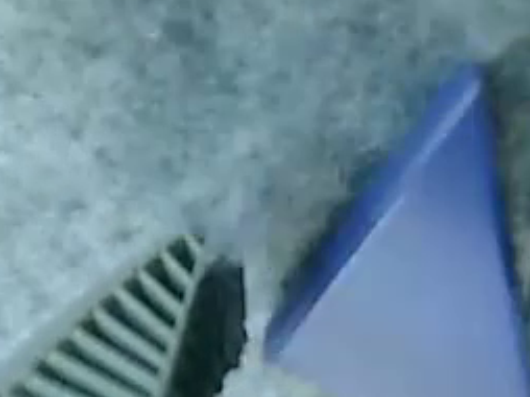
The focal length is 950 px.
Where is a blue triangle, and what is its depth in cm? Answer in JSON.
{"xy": [401, 318], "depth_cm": 11.1}
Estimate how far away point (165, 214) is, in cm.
11.4
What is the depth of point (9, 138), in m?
0.11
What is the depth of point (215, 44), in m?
0.10
